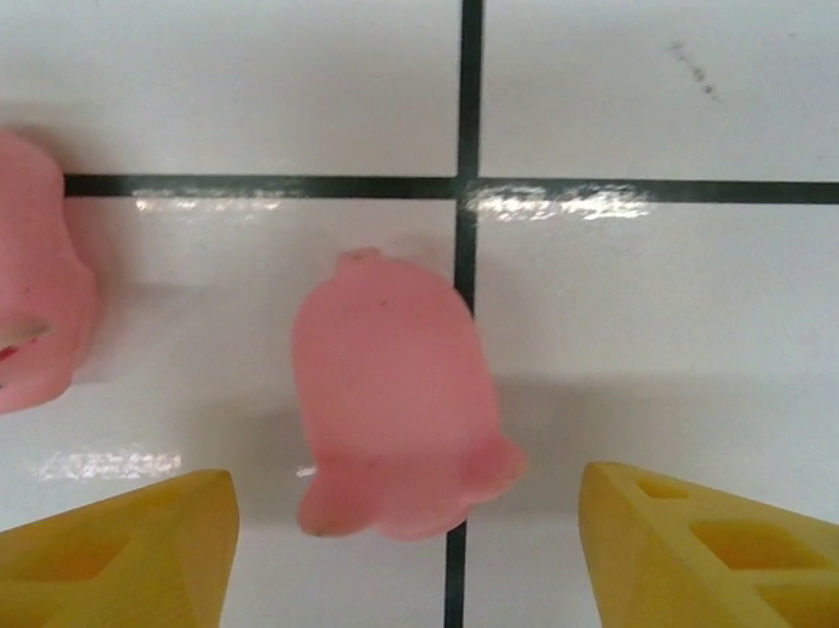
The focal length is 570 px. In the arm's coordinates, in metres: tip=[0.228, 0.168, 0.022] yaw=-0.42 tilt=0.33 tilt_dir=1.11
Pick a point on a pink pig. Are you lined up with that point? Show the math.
Pink pig: pixel (412, 448)
Where the gripper would land: (406, 498)
Error right in the image ≈ 0.001 m
Error up in the image ≈ 0.012 m
Image right, in the arm's axes = (cos(yaw), sin(yaw)) = (cos(-0.42), sin(-0.42)) = (0.913, -0.408)
Image up, in the arm's axes = (-sin(yaw), cos(yaw)) = (0.408, 0.913)
Move = error right · image right + error up · image up = 0.001 · (0.913, -0.408) + 0.012 · (0.408, 0.913) = (0.006, 0.011) m
New position = tip + move = (0.228, 0.168) + (0.006, 0.011) = (0.234, 0.179) m
Distance to move = √(0.006² + 0.011²) = 0.013 m
Lined up (within 0.02 m)? 0.013 < 0.02, so yes
